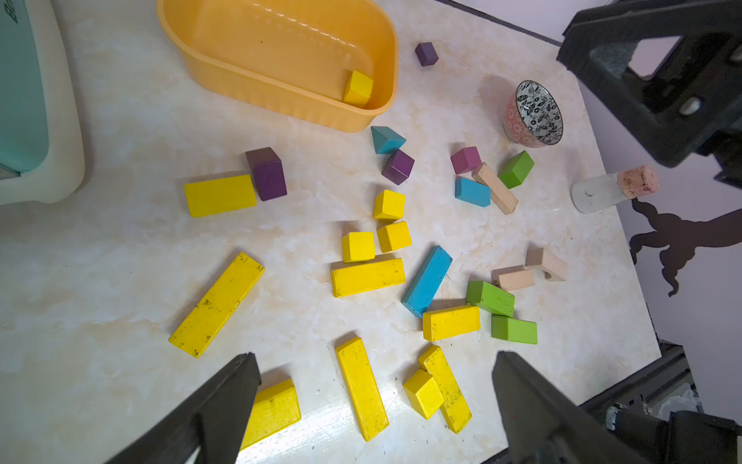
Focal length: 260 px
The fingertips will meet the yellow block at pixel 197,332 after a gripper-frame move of 15.9cm to the left, 10.0cm down and 10.3cm forward.
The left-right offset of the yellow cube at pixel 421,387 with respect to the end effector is 5.3cm to the right.
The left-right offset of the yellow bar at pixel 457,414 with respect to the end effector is 10.1cm to the right.
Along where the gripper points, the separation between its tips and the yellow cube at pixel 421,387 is 11.8cm.
